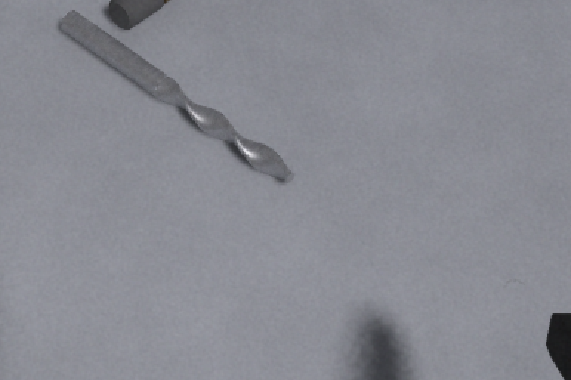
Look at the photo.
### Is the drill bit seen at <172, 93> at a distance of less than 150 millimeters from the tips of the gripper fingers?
yes

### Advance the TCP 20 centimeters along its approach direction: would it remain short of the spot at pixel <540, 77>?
no

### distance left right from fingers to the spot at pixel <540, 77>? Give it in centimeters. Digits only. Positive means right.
9.5

